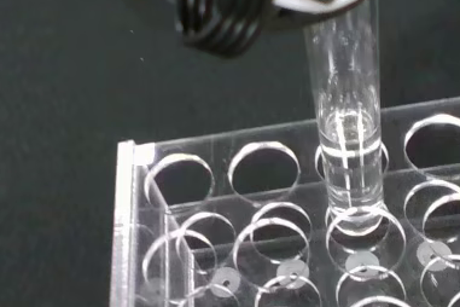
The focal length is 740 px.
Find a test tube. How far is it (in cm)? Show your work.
Pixel: (341, 44)
Endpoints: (315, 105), (379, 103)
Span in pixels = √((379 - 315)² + (105 - 103)²) = 64 px
Actual span ≈ 1.5 cm
Distance from the camera = focal length · actual span / span in pixels = 740 · 1.5 / 64 = 17.3 cm
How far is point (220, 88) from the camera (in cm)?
31.3
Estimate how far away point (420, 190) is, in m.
0.21
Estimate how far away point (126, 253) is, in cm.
19.1
